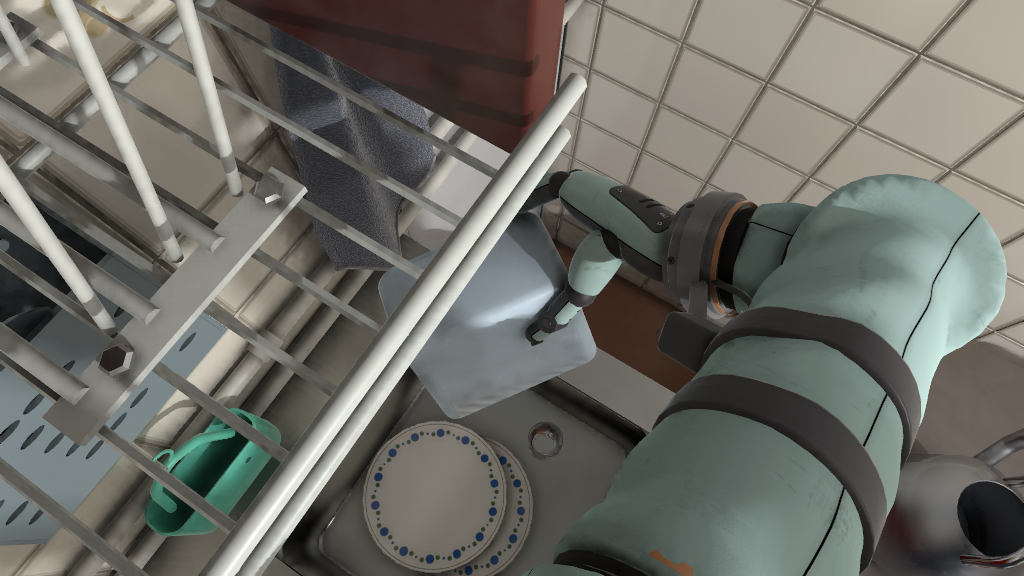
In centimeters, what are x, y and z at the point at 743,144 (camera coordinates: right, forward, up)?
(43.0, 109.5, 26.6)

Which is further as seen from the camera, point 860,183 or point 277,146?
point 277,146

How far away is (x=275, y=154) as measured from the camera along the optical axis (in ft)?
1.830

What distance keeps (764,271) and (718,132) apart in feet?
3.021

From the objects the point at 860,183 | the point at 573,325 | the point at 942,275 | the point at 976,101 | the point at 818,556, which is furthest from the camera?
the point at 976,101

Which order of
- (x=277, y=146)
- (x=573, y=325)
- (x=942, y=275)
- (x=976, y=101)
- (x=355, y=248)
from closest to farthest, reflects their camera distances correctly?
(x=942, y=275) < (x=573, y=325) < (x=277, y=146) < (x=355, y=248) < (x=976, y=101)

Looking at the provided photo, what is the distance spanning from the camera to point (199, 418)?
25.73 inches

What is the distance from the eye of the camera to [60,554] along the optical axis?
23.00 inches

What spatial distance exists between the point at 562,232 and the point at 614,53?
753 millimetres

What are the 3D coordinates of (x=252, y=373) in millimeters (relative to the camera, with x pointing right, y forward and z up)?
(-299, 680, -99)

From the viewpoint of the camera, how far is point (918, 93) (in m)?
0.832

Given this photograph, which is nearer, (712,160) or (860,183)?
(860,183)

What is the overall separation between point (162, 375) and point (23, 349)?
0.038 m

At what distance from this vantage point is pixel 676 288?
0.978ft

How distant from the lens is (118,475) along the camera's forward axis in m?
0.601

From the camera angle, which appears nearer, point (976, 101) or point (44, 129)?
point (44, 129)

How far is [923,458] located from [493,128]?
0.922 metres

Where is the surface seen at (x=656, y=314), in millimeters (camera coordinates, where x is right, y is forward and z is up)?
(437, 1783, -80)

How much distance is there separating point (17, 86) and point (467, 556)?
744 mm

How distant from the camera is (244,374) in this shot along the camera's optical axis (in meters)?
0.673

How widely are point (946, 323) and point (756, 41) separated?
817 millimetres

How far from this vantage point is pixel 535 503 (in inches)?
35.19

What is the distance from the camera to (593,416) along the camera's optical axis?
0.872 metres
